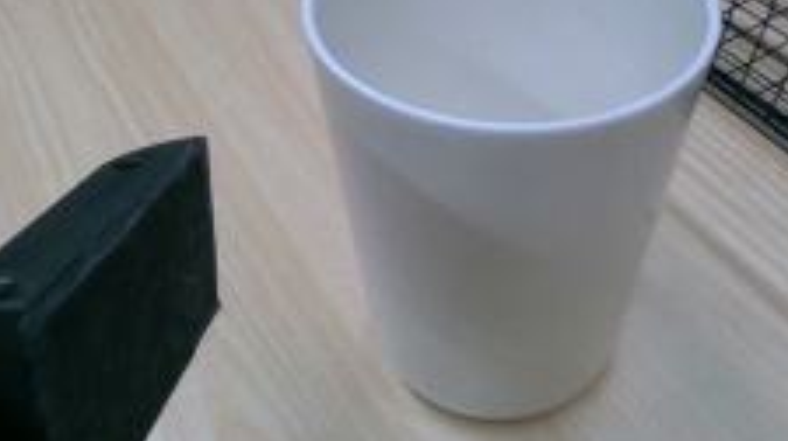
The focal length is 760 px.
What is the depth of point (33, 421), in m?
0.06
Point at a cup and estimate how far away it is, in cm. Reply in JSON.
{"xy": [513, 141], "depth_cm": 11.1}
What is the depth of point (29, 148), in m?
0.25
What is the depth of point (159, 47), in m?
0.29
